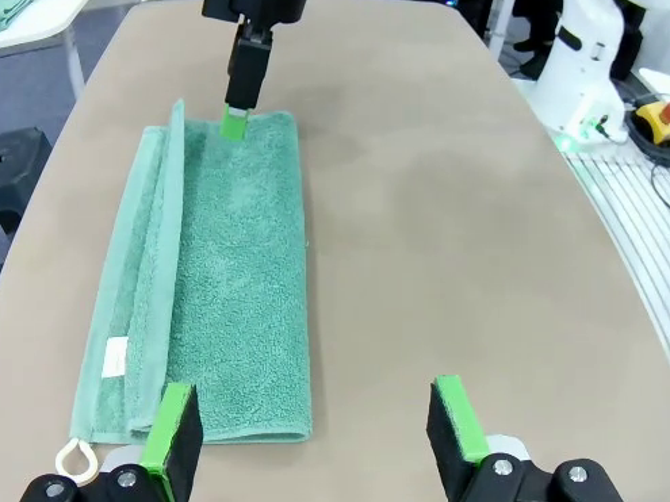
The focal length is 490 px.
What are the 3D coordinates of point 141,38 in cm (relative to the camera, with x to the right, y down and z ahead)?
(-29.7, -33.4, 67.6)

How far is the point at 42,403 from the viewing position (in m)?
0.302

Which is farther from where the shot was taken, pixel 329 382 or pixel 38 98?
pixel 38 98

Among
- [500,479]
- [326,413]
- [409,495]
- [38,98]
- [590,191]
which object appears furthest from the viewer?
[38,98]

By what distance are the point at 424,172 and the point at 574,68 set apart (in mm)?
464

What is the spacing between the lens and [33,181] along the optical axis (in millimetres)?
1170

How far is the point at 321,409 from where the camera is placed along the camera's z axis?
32.6 centimetres

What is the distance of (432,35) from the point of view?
74.1 centimetres

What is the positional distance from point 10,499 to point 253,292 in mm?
245

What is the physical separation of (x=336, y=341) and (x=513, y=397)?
0.465 ft

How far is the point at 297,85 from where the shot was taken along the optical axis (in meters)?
0.593

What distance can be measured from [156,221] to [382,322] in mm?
218

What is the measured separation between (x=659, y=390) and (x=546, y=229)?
0.195m

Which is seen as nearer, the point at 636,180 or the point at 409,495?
the point at 409,495

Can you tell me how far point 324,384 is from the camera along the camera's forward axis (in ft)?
1.109

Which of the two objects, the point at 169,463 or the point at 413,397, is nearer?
the point at 169,463

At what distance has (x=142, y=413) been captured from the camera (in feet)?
1.004

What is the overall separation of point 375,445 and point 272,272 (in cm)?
16.2

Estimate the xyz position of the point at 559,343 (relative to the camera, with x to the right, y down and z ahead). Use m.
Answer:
(0.189, 0.075, 0.378)

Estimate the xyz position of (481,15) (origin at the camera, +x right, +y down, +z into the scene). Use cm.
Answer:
(83.9, -133.7, 249.4)

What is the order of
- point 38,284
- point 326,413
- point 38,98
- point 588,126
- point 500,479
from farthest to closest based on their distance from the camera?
point 38,98
point 588,126
point 38,284
point 326,413
point 500,479

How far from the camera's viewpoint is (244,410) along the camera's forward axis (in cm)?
31.9

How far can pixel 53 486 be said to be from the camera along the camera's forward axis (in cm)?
8.7
